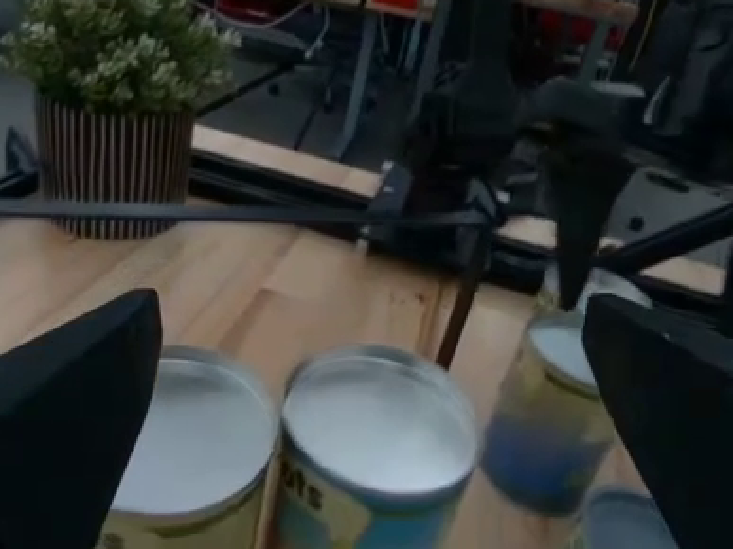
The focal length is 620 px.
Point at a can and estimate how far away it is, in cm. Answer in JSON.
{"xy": [383, 434], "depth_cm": 20.0}
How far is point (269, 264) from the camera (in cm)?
54.8
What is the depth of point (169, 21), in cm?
47.5
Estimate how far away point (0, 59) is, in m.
0.478
